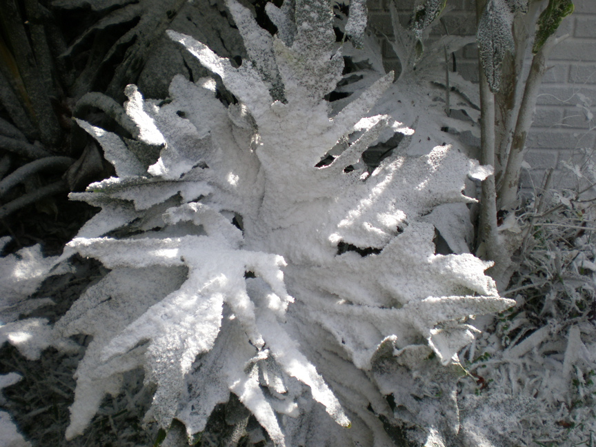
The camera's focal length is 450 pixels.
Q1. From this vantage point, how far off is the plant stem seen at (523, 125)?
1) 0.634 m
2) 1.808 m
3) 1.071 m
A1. 3) 1.071 m

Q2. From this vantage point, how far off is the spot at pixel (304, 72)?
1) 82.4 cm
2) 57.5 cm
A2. 1) 82.4 cm

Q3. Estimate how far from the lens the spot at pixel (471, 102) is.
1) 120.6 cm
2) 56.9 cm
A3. 1) 120.6 cm

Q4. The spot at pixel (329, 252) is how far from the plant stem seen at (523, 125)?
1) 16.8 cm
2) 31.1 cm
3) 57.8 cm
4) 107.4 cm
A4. 3) 57.8 cm

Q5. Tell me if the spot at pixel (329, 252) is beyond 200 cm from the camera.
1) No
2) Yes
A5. 1) No

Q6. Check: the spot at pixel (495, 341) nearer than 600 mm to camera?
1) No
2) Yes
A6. 1) No

